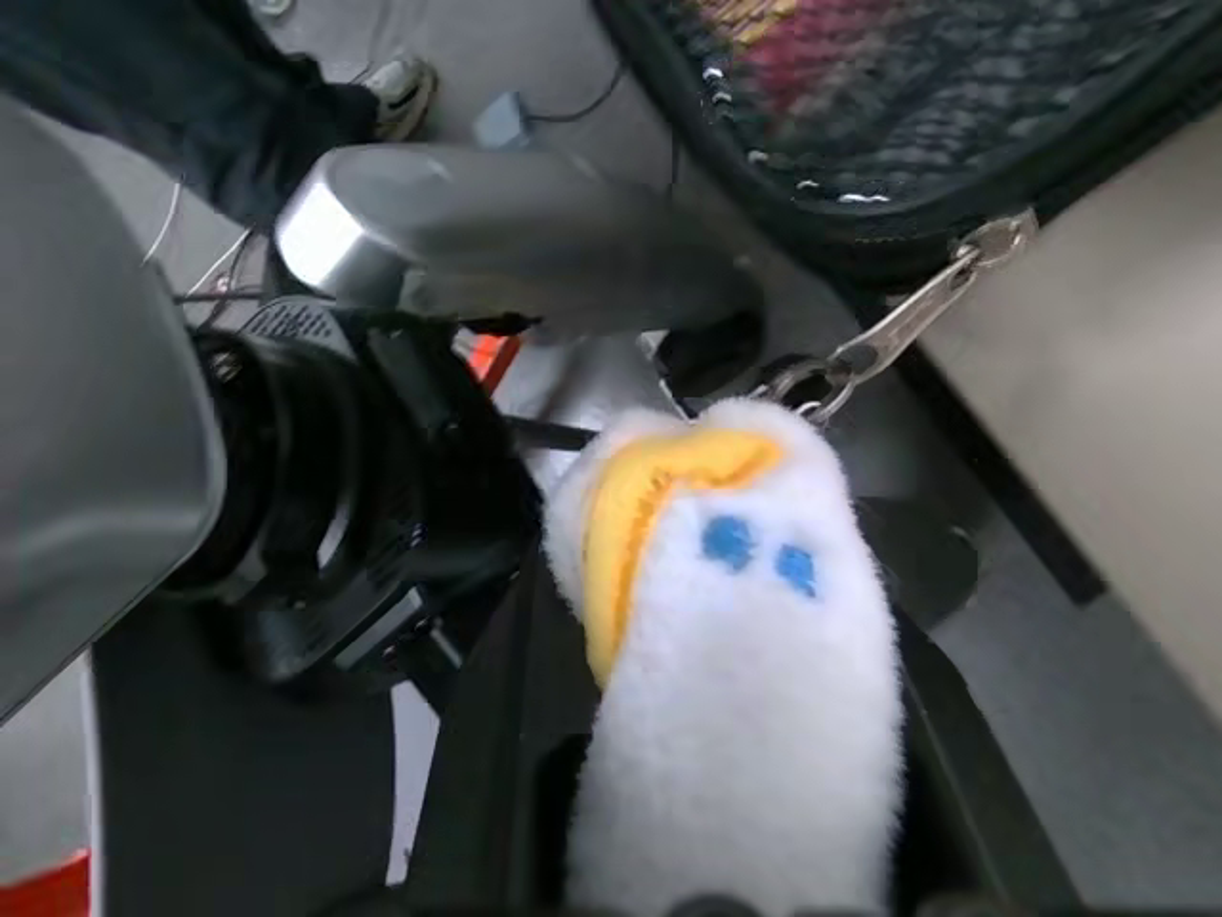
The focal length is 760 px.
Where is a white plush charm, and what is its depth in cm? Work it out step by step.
Pixel: (711, 558)
Edges: (592, 668), (895, 649)
Apparent size = √((895 - 592)² + (668 - 649)²) = 304 px
Actual size ≈ 2.7 cm
Distance = focal length × actual size / apparent size = 760 × 2.7 / 304 = 6.8 cm
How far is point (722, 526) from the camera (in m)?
0.064
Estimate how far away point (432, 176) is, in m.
0.356
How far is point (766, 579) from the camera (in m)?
0.062
